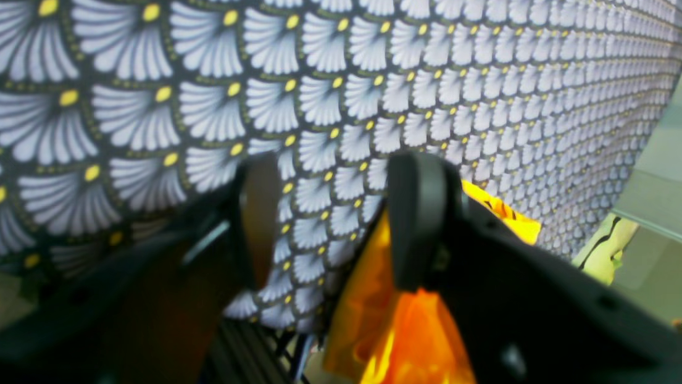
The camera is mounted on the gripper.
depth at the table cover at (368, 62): 18 cm
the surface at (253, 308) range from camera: 20 cm
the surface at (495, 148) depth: 32 cm
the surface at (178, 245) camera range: 7 cm
